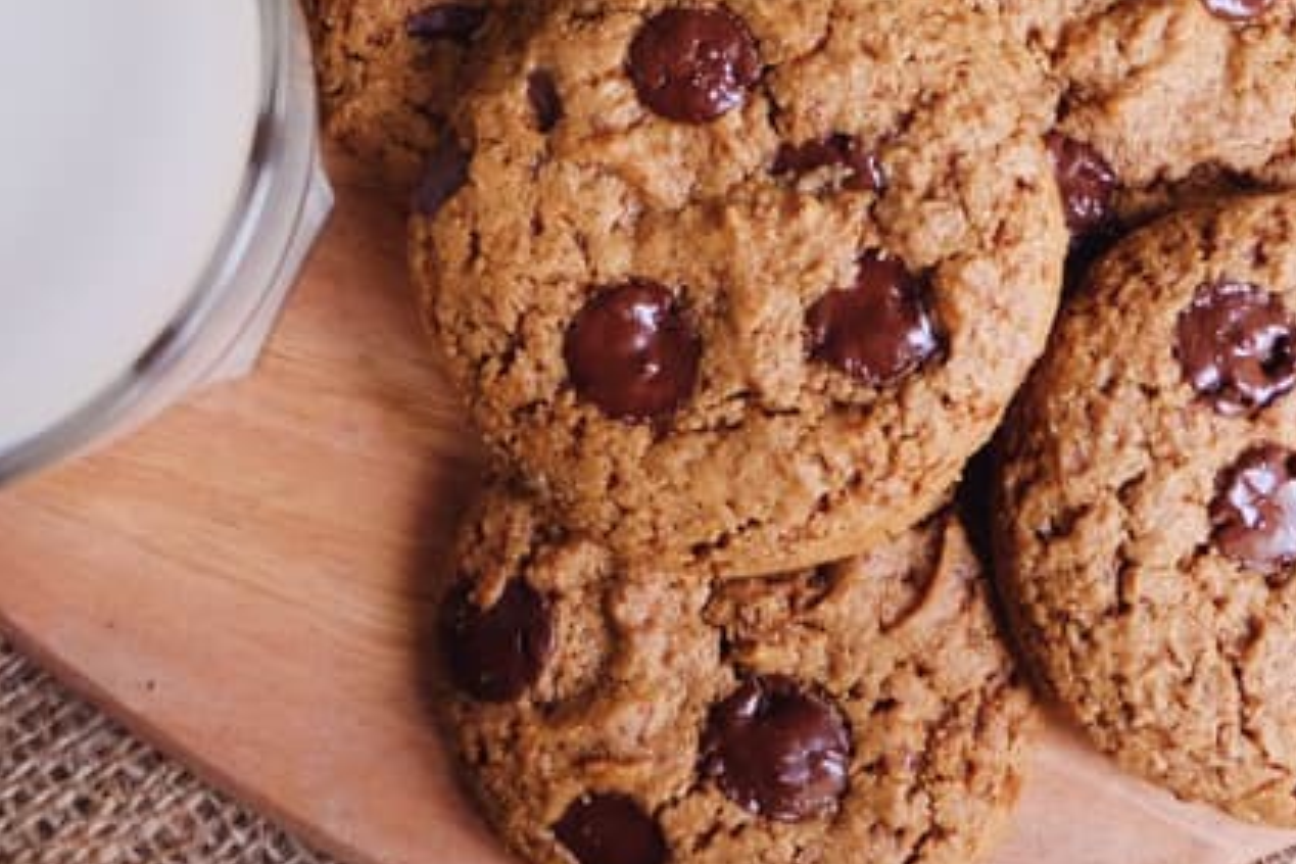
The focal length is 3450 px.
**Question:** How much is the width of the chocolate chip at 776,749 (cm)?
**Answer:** 1.6 centimeters

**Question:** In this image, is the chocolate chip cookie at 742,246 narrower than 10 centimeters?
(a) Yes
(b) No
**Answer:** a

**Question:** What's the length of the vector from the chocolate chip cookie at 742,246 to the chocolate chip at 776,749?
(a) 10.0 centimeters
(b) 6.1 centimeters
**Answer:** b

